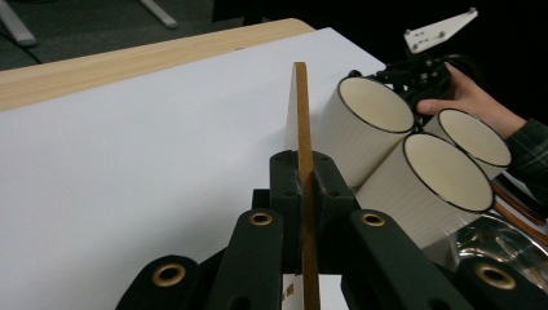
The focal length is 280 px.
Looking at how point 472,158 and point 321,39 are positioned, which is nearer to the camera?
point 472,158

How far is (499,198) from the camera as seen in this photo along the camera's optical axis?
0.399m

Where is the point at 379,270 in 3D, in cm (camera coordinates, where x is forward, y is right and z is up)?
(5.5, 2.1, -2.3)

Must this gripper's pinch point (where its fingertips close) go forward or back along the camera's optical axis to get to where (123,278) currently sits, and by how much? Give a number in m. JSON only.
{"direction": "forward", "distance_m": 0.090}

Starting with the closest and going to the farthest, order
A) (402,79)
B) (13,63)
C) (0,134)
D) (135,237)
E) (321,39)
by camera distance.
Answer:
(135,237) → (0,134) → (402,79) → (321,39) → (13,63)

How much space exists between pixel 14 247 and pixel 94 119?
0.448ft

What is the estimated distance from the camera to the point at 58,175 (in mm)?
240

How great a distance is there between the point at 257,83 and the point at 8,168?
11.48 inches

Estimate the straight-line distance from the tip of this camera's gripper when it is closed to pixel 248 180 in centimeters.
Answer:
18.5

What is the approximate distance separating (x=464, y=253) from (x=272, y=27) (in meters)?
0.522

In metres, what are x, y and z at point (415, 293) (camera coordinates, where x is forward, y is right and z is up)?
(0.048, 0.024, -0.024)

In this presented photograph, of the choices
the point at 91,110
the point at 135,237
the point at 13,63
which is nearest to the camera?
the point at 135,237

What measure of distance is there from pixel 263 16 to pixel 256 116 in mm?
1575

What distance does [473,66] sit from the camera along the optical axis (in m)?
0.372

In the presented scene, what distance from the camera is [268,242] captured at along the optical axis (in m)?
0.063

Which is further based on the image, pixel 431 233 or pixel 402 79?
pixel 402 79

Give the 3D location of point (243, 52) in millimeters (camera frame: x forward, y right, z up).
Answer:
(458, -50, 168)

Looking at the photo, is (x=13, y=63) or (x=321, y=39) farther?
(x=13, y=63)

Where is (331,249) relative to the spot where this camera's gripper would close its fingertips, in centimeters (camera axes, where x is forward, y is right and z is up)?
(-3.4, 0.7, -2.0)

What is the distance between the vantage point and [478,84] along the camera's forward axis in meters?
0.388

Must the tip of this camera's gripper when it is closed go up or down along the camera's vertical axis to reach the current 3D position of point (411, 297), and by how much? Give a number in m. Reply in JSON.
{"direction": "down", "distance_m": 0.017}

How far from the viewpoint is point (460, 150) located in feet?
0.890

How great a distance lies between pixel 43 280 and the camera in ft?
0.621

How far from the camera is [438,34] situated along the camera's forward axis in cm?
35.3

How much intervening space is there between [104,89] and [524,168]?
1.707 ft

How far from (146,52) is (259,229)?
0.432m

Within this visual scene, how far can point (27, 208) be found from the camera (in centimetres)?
21.5
